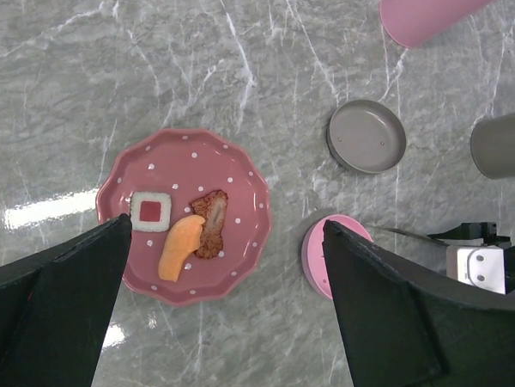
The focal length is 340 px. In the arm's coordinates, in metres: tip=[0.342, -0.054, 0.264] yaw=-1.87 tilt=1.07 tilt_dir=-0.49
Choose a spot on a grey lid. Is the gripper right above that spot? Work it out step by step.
Grey lid: at (366, 136)
Spot straight below the gripper: (162, 234)
Error right in the picture: about 0.282 m
Error up in the picture: about 0.145 m
Picture right, in the arm's axes = (cos(yaw), sin(yaw)) = (cos(-1.87), sin(-1.87)) = (-0.295, -0.956)
Picture up, in the arm's axes = (-sin(yaw), cos(yaw)) = (0.956, -0.295)
Move = error right * picture right + error up * picture up = 0.282 * (-0.295, -0.956) + 0.145 * (0.956, -0.295) = (0.055, -0.312) m
Target = tip + move = (0.342, -0.054) + (0.055, -0.312) = (0.397, -0.366) m
Distance to move = sqrt(0.055^2 + (-0.312)^2) = 0.317 m
Lined up (within 0.02 m)? 0.317 >= 0.02, so no
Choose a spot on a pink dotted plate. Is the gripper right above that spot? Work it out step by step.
Pink dotted plate: at (184, 164)
Spot straight below the gripper: (162, 234)
Error right in the picture: about 0.020 m
Error up in the picture: about 0.080 m
Picture right, in the arm's axes = (cos(yaw), sin(yaw)) = (cos(-1.87), sin(-1.87)) = (-0.295, -0.956)
Picture up, in the arm's axes = (-sin(yaw), cos(yaw)) = (0.956, -0.295)
Move = error right * picture right + error up * picture up = 0.020 * (-0.295, -0.956) + 0.080 * (0.956, -0.295) = (0.071, -0.043) m
Target = tip + move = (0.342, -0.054) + (0.071, -0.043) = (0.413, -0.097) m
Distance to move = sqrt(0.071^2 + (-0.043)^2) = 0.083 m
Lined up (within 0.02 m)? 0.083 >= 0.02, so no
